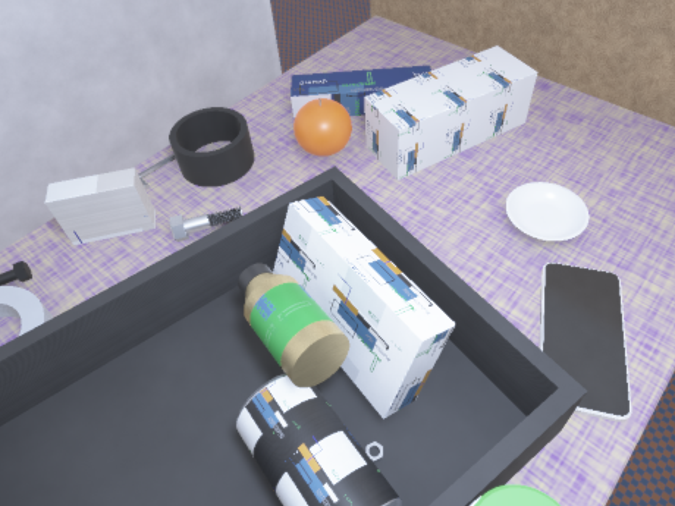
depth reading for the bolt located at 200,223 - 0.575 m
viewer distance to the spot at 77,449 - 0.449 m
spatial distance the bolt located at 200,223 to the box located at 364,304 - 0.241 m
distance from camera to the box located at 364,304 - 0.417 m
